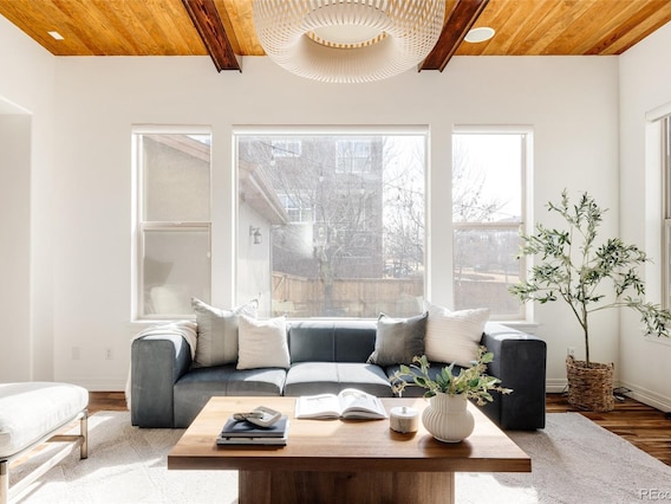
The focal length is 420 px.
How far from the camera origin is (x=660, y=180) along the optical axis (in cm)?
348

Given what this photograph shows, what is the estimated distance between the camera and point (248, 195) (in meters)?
3.91

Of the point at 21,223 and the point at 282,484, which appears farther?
the point at 21,223

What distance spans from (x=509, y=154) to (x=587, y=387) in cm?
210

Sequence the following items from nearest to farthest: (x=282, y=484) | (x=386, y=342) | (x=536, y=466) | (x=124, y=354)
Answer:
(x=282, y=484) < (x=536, y=466) < (x=386, y=342) < (x=124, y=354)

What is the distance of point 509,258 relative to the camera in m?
3.91

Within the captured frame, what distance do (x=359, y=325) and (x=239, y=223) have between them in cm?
146

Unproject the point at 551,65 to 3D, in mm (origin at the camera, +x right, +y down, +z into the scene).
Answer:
(1949, -1682, 3807)

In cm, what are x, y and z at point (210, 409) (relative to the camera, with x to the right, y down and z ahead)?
(-63, 80, 214)

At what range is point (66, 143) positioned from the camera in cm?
379

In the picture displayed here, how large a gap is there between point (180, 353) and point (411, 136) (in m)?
2.68

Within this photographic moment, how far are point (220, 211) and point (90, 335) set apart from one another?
5.27 ft

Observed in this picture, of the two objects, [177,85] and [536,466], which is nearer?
[536,466]

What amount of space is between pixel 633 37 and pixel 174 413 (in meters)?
4.61

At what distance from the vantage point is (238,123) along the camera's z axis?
378 cm

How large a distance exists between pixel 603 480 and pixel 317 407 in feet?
5.19

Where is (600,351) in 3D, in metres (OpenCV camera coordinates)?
(2.40, 0.90, 3.81)

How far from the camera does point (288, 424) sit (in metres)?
1.95

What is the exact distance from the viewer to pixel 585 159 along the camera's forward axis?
12.5 ft

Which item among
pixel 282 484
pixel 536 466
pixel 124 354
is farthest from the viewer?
pixel 124 354

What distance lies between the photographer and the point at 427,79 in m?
3.79

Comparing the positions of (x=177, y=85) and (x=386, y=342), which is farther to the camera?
(x=177, y=85)

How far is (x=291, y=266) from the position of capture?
3899 millimetres
